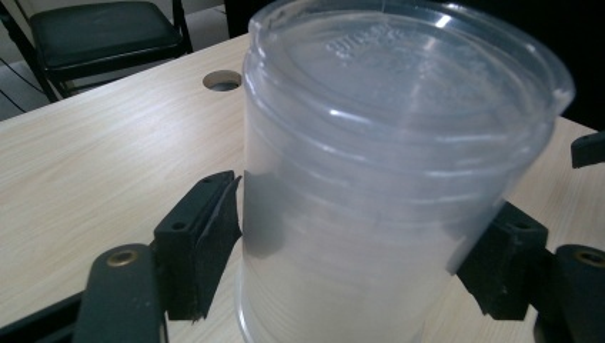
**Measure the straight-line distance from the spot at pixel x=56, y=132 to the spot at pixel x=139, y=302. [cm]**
~33.3 centimeters

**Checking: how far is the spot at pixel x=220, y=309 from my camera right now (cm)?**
~20.0 centimeters

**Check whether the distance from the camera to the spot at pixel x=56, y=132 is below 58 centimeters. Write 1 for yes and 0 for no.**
1

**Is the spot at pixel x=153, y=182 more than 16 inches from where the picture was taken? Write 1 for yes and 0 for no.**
0

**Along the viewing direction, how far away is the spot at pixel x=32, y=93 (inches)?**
~44.7 inches

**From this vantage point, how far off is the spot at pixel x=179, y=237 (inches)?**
~2.7 inches

